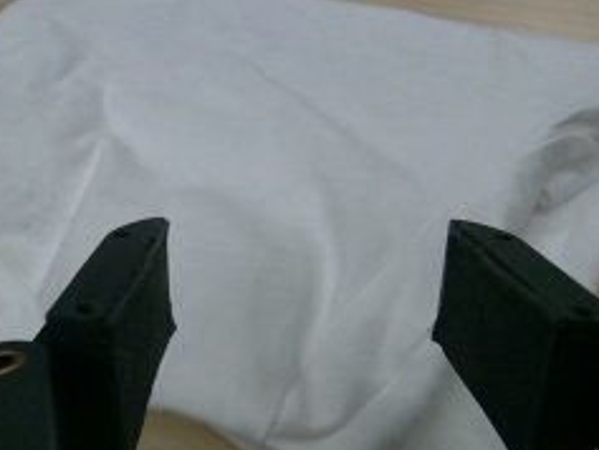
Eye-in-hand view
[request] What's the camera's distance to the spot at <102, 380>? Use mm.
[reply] 67
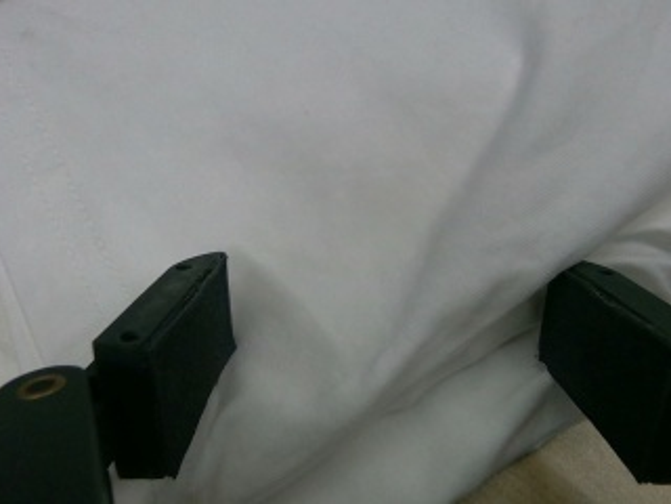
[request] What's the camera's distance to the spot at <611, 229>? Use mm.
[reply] 105
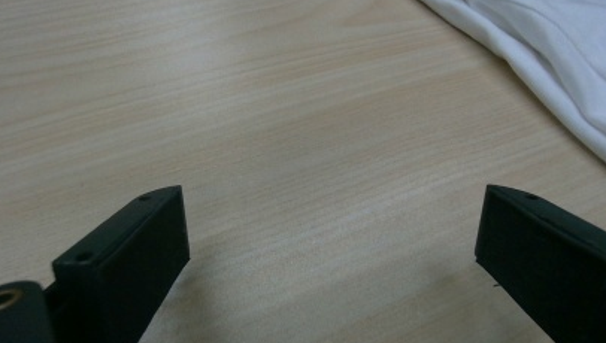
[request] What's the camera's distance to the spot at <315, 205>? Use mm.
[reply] 117
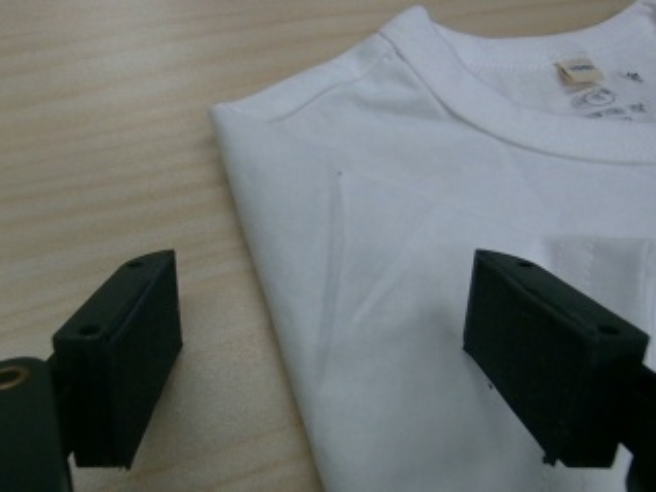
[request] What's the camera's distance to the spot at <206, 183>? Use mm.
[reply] 129
